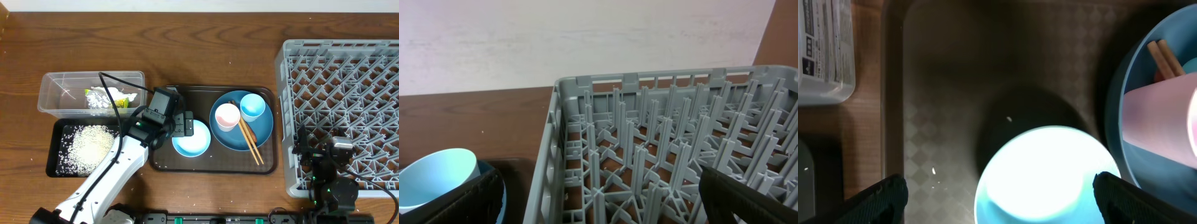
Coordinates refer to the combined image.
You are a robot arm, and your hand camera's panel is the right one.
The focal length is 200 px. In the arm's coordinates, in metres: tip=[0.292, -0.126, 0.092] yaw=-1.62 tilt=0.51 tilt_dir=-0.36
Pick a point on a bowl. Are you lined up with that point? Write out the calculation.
Bowl: pixel (1048, 177)
Spot straight below the gripper: (980, 150)
Error right in the picture ≈ 0.067 m
Error up in the picture ≈ -0.028 m
Picture right, in the arm's axes = (cos(yaw), sin(yaw)) = (cos(-1.62), sin(-1.62)) = (-0.049, -0.999)
Picture up, in the arm's axes = (-sin(yaw), cos(yaw)) = (0.999, -0.049)
Move = error right × picture right + error up × picture up = 0.067 × (-0.049, -0.999) + (-0.028) × (0.999, -0.049) = (-0.031, -0.066) m
New position = tip + move = (0.292, -0.126) + (-0.031, -0.066) = (0.261, -0.192) m
Distance to move = √((-0.031)² + (-0.066)²) = 0.073 m
Lined up (within 0.02 m)? 0.073 ≥ 0.02, so no
